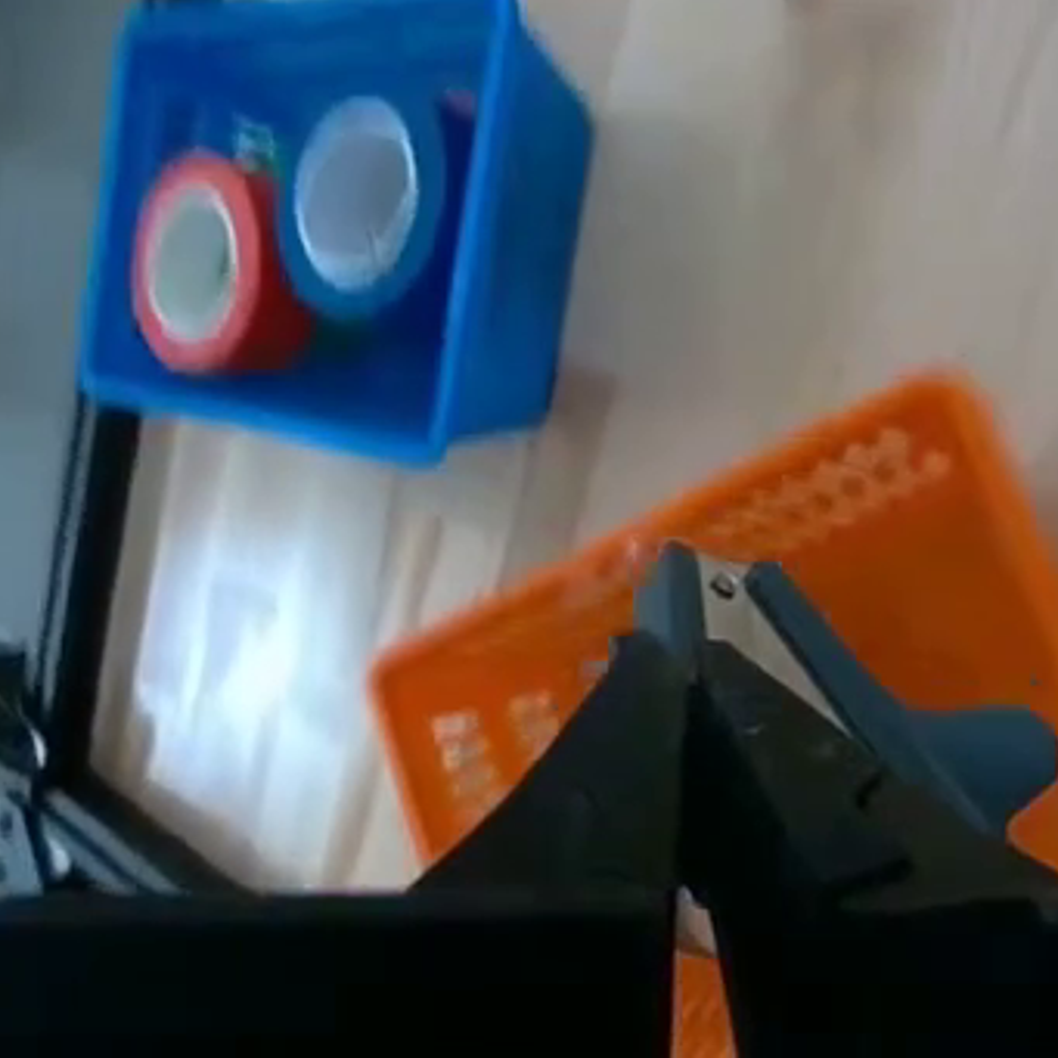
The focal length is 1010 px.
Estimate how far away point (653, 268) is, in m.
0.265
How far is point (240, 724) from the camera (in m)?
0.353
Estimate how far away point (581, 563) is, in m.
0.206
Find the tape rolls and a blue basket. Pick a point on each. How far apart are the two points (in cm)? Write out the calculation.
Tape rolls: at (255, 305), depth ~ 27.5 cm
Blue basket: at (491, 252), depth ~ 23.7 cm
Difference in the image plane ~ 6.9 cm
Depth difference = 27.5 - 23.7 = 3.8 cm
Straight-line distance = sqrt(difference in the image plane**2 + depth difference**2) = sqrt(6.9**2 + 3.8**2) = 7.9 cm
